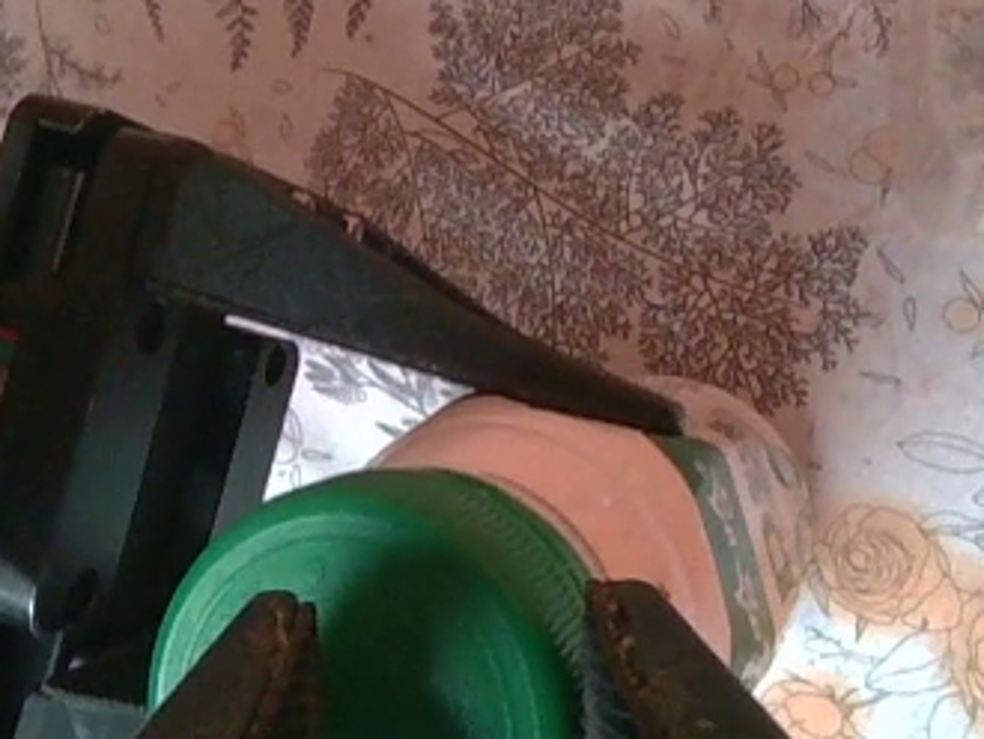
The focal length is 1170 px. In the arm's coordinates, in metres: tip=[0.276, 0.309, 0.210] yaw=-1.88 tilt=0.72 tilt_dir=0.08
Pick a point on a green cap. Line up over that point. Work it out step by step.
Green cap: pixel (442, 588)
Going straight down, the gripper lands at: (455, 643)
Offset right in the image ~ 0.000 m
Offset up in the image ~ 0.004 m
Image right, in the arm's axes = (cos(yaw), sin(yaw)) = (cos(-1.88), sin(-1.88)) = (-0.304, -0.953)
Image up, in the arm's axes = (-sin(yaw), cos(yaw)) = (0.953, -0.304)
Move = offset right * image right + offset up * image up = 0.000 * (-0.304, -0.953) + 0.004 * (0.953, -0.304) = (0.004, -0.001) m
Goal = tip + move = (0.276, 0.309) + (0.004, -0.001) = (0.280, 0.308) m
Length of the move = sqrt(0.004**2 + (-0.001)**2) = 0.004 m
Lined up already (within 0.02 m)? 0.004 < 0.02, so yes
